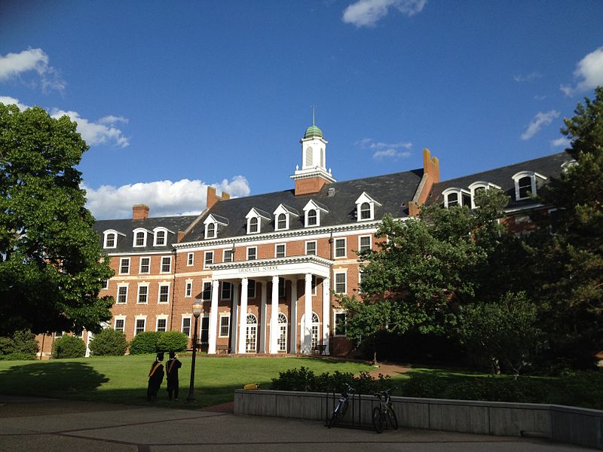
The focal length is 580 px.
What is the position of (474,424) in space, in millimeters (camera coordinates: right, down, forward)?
(3985, 4576, 13250)

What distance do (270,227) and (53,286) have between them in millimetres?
31576

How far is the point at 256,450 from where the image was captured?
1056cm

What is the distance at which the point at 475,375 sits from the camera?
28484 mm

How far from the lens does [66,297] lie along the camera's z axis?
20.0 metres

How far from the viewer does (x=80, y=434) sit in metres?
11.9

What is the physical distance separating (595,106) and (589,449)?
19390mm

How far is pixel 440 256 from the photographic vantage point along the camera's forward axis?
3111cm

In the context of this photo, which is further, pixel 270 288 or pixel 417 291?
pixel 270 288

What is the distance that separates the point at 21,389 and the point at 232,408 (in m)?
10.7

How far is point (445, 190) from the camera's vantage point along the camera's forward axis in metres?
42.9

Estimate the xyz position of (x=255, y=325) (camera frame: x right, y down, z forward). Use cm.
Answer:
(-379, 825, 4784)

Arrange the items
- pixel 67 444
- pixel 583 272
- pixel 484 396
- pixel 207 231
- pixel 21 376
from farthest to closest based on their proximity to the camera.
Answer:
pixel 207 231 > pixel 21 376 > pixel 583 272 > pixel 484 396 > pixel 67 444

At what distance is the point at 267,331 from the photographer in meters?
46.7

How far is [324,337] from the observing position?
43.2 m

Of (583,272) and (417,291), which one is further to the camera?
(417,291)

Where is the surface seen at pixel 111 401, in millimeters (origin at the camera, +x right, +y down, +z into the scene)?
(-6448, 5961, 19562)

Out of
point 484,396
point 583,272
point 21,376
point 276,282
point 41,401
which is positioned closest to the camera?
point 484,396

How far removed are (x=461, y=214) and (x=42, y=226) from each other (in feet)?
72.4

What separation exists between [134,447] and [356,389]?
631cm

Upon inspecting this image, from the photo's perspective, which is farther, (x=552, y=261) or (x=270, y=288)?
(x=270, y=288)

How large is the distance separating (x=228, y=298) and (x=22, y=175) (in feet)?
102

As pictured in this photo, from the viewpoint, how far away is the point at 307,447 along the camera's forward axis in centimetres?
1107
